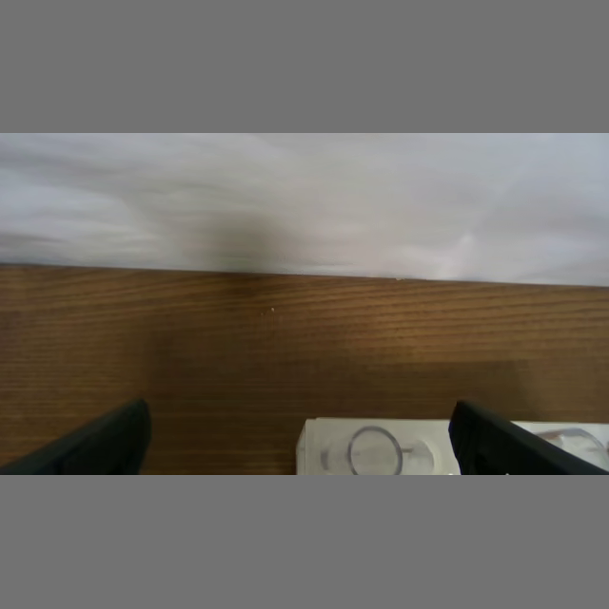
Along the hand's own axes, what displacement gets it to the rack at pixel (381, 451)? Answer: right 0.034 m, down 0.036 m, forward 0.018 m
